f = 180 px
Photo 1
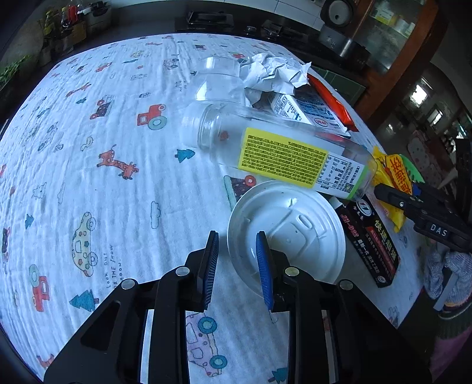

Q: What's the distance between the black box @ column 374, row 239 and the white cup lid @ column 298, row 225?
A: roughly 0.093m
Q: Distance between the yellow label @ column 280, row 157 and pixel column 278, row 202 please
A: About 0.038m.
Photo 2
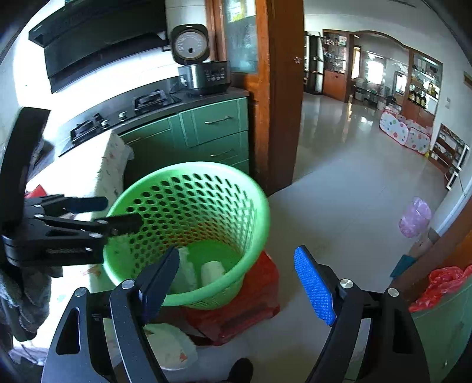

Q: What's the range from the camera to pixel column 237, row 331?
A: About 0.607m from the camera.
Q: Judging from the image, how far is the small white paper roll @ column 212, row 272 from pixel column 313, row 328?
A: Estimated: 0.713m.
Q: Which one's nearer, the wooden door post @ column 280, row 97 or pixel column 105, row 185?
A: Pretty sure it's pixel column 105, row 185.
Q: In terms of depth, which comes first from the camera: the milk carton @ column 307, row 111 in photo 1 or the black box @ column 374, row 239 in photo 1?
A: It's the black box.
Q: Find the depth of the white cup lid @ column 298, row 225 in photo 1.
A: Somewhere near 0.139m.
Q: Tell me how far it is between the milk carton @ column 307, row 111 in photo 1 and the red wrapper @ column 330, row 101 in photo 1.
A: The distance is about 0.046m.
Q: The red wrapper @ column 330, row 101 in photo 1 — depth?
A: That's 0.186m.
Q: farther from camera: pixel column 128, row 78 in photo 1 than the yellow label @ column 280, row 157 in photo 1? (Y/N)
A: Y
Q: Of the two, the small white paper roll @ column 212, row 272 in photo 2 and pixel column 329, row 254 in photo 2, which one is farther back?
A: Looks like pixel column 329, row 254 in photo 2.
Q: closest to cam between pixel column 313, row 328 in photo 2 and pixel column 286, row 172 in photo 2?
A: Pixel column 313, row 328 in photo 2 is nearer.
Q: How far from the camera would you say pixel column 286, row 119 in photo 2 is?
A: Approximately 0.993m.
